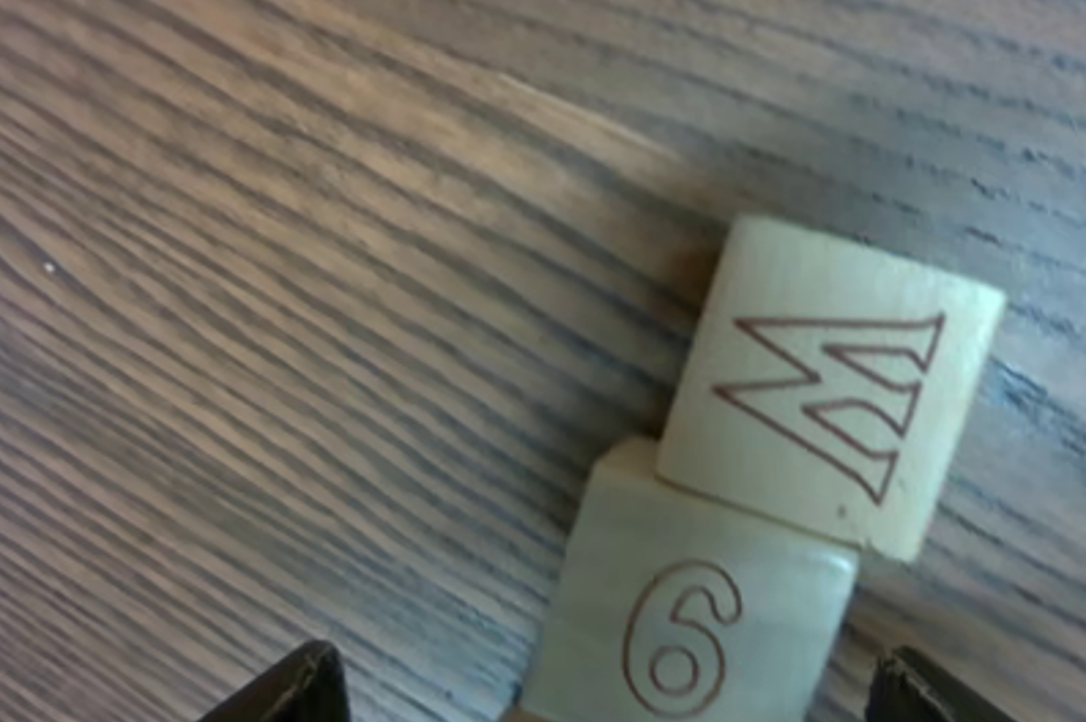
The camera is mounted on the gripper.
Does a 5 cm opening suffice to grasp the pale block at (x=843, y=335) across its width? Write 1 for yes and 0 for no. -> 1
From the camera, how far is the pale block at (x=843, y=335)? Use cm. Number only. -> 9.2
